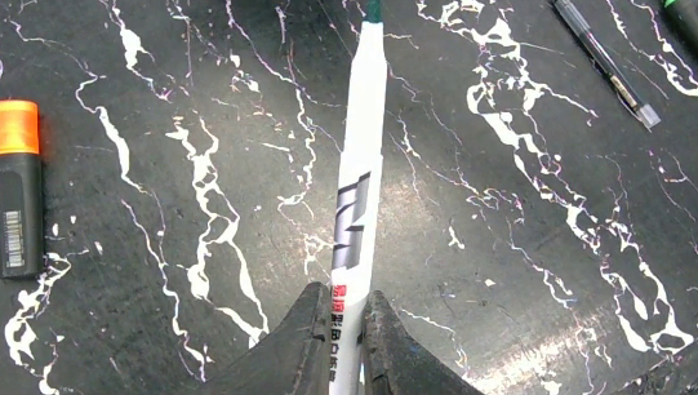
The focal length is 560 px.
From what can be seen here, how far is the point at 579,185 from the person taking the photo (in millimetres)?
368

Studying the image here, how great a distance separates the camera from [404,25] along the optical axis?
39.0 cm

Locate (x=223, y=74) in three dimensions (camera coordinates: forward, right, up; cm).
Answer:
(37.1, -8.2, 8.0)

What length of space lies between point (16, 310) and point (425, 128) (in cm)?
27.3

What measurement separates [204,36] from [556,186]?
0.25 meters

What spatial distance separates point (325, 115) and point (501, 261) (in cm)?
14.7

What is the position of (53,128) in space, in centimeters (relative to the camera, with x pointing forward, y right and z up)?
(35.3, -18.5, 4.3)

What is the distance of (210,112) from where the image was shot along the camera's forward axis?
1.191 feet

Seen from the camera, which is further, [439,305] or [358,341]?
[439,305]

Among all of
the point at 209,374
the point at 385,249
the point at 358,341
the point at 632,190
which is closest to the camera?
the point at 358,341

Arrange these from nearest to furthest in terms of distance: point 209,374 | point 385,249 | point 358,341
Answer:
1. point 358,341
2. point 209,374
3. point 385,249

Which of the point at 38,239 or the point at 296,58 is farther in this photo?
the point at 296,58

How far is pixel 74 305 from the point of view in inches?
12.82

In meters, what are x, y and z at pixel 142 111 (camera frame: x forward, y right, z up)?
(0.360, -0.131, 0.054)

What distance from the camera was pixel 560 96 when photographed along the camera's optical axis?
0.38m

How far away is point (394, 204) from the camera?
356 mm

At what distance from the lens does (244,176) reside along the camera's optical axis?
0.35 m

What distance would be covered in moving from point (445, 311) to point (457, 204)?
6.9cm

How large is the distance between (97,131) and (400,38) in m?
0.21

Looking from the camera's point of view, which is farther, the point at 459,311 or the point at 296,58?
the point at 296,58

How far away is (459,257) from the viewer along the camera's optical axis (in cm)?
35.0

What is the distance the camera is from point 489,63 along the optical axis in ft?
1.27

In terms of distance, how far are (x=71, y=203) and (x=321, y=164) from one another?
155 millimetres
